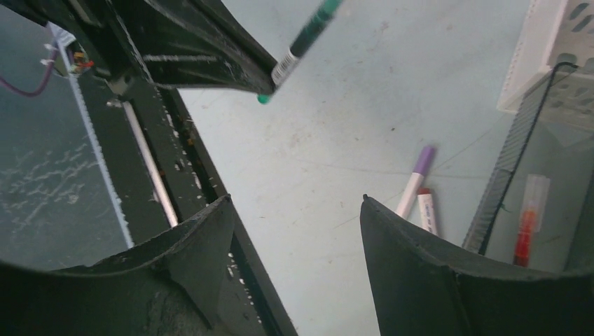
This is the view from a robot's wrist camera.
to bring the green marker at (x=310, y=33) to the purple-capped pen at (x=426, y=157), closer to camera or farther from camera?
Farther.
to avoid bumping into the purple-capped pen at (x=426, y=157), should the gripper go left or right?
Left.
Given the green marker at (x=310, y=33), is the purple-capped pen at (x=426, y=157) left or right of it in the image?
Right.
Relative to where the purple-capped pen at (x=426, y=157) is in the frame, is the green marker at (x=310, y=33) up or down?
Up.
